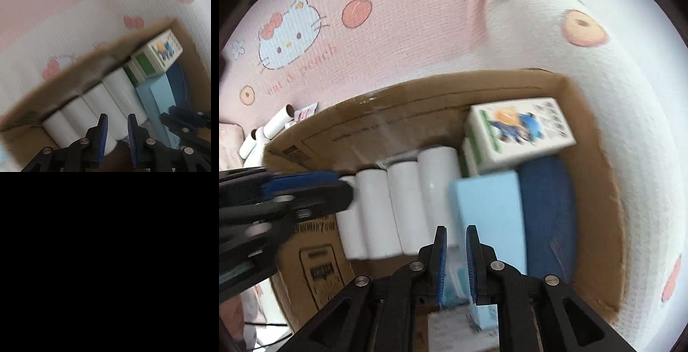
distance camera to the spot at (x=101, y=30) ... 33.2 cm
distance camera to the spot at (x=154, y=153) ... 6.4 cm
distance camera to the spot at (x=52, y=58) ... 28.1 cm
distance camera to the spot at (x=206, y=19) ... 16.4 cm
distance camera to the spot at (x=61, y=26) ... 29.7 cm
